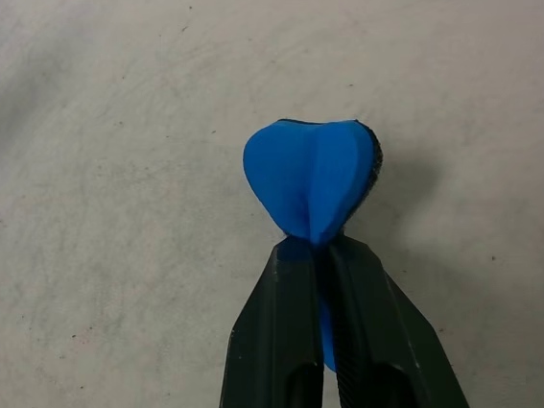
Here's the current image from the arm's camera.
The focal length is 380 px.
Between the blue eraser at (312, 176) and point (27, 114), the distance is 15 centimeters.
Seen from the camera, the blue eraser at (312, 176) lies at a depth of 9 centimeters.
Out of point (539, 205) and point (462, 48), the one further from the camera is point (462, 48).
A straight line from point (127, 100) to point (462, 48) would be 13 centimeters long.
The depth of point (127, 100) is 17 centimeters.
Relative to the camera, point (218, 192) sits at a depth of 14 centimeters.
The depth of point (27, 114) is 18 centimeters.
